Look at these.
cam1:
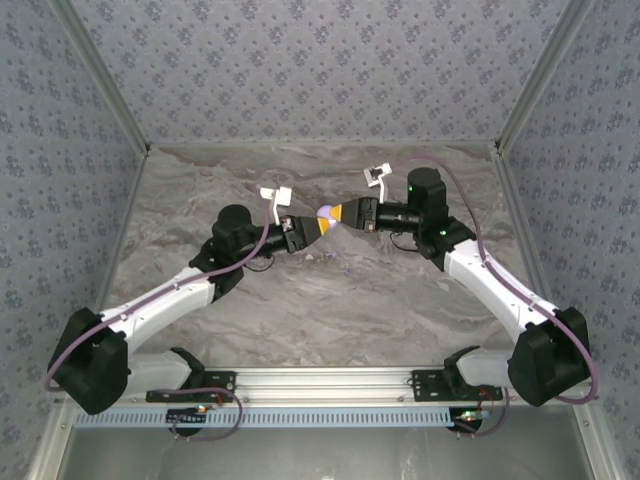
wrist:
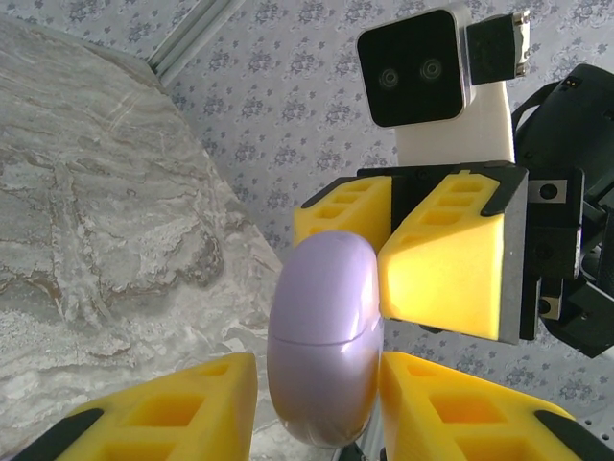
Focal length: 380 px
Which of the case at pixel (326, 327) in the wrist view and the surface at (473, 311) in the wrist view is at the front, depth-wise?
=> case at pixel (326, 327) in the wrist view
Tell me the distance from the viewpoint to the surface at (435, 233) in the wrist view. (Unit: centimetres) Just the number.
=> 9.8
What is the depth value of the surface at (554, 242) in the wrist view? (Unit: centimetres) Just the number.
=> 14.2
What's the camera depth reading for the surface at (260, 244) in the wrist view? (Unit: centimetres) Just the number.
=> 66.9
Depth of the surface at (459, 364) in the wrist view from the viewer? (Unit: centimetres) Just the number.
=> 70.8
